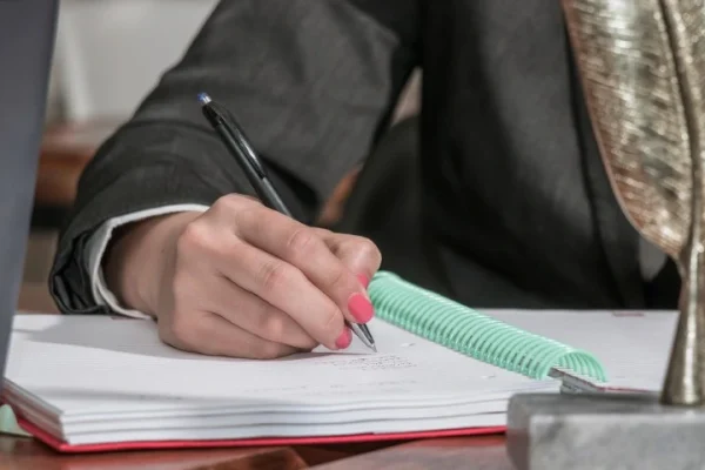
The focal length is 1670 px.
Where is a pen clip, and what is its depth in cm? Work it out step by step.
Pixel: (242, 141)
Edges: (216, 105), (264, 176)
Apparent size = sqrt((264 - 216)^2 + (176 - 105)^2) = 86 px
Actual size: about 3.6 cm
Depth = focal length * actual size / apparent size = 1670 * 3.6 / 86 = 69.9 cm
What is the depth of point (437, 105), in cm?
97.2
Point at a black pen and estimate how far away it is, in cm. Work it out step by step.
Pixel: (257, 175)
Edges: (201, 93), (375, 351)
Apparent size = sqrt((375 - 201)^2 + (351 - 93)^2) = 311 px
Actual size: about 12.9 cm
Depth = focal length * actual size / apparent size = 1670 * 12.9 / 311 = 69.3 cm
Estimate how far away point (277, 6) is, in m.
0.915
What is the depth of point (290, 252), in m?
0.634
